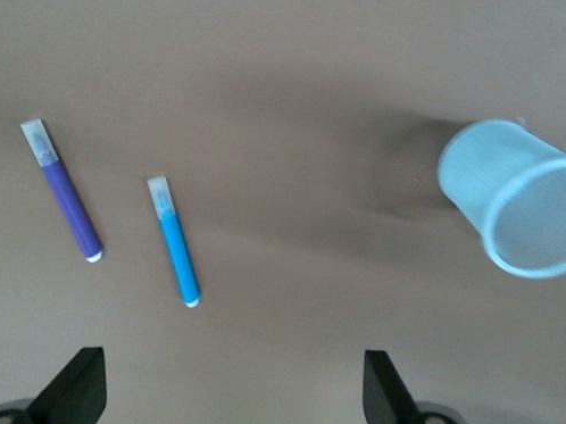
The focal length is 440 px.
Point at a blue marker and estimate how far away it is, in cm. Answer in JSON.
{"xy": [52, 167], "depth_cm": 35.8}
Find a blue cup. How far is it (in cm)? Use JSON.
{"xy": [540, 221], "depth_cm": 34.6}
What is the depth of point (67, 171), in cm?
37.1
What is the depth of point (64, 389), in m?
0.120
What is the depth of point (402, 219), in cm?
39.7
